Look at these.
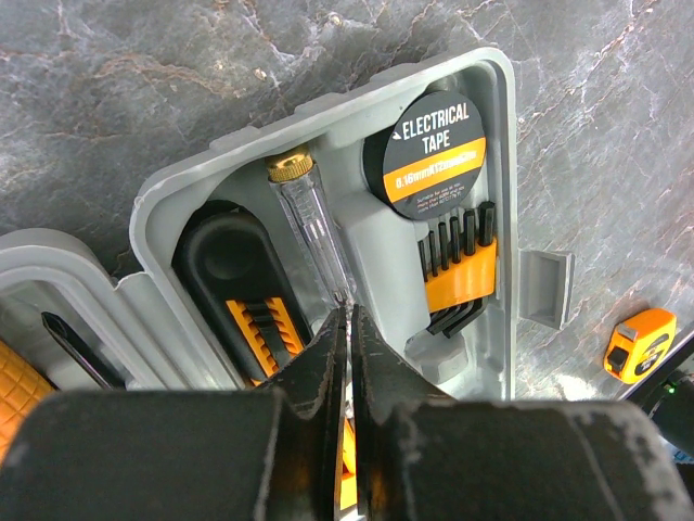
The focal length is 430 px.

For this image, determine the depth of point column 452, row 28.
Approximately 141 mm
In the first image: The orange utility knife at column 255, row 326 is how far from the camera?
Approximately 127 mm
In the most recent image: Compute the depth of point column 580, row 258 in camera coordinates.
Approximately 250 mm
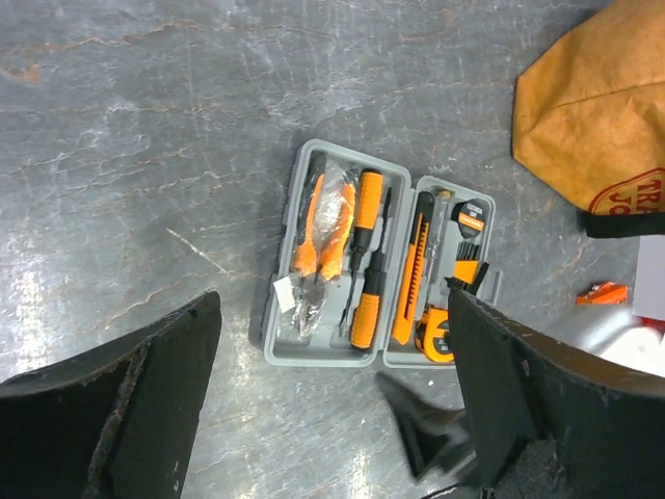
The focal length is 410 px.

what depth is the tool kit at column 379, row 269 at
Approximately 402 mm
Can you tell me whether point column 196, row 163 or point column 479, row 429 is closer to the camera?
Point column 479, row 429
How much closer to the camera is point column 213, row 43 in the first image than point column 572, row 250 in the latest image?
488 mm
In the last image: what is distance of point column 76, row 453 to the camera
Approximately 67 mm
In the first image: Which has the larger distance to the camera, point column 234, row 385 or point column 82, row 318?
Point column 234, row 385
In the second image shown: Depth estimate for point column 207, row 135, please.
Approximately 328 mm
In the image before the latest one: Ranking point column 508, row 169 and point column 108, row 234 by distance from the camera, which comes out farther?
Point column 508, row 169
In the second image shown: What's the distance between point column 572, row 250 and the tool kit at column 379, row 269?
Approximately 362 mm
